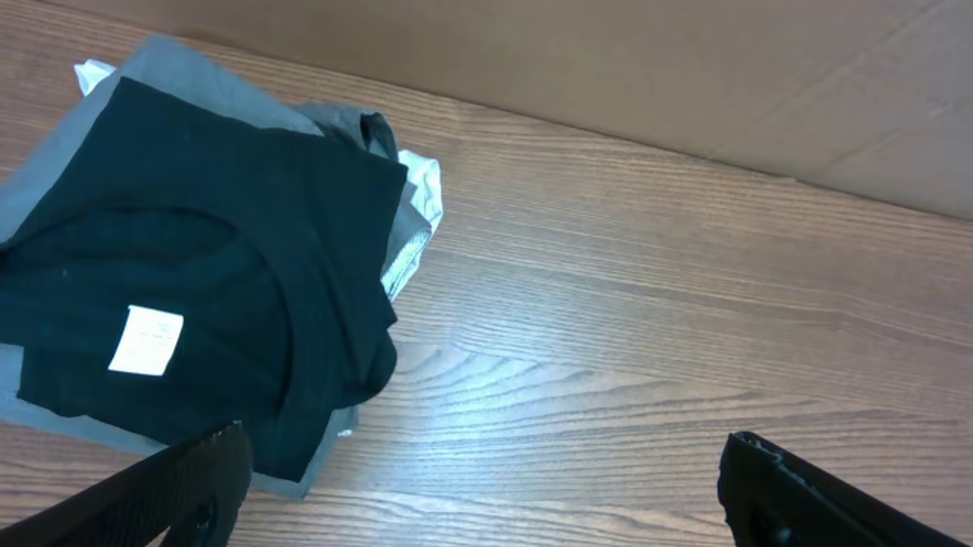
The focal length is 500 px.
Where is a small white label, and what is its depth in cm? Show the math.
Pixel: (154, 327)
Edges: (136, 372), (157, 312)
Apparent span = √((157 − 136)² + (372 − 312)²) = 64 px
Actual span ≈ 3.4 cm
Depth = focal length × actual span / apparent span = 500 × 3.4 / 64 = 26.6 cm
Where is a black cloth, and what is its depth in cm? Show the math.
Pixel: (210, 219)
Edges: (157, 440), (251, 127)
Apparent span = √((251 − 157)² + (440 − 127)²) = 327 px
Actual span ≈ 19.6 cm
Depth = focal length × actual span / apparent span = 500 × 19.6 / 327 = 30.0 cm
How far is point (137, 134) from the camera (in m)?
0.308
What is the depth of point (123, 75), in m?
0.350
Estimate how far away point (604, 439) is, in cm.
45.5
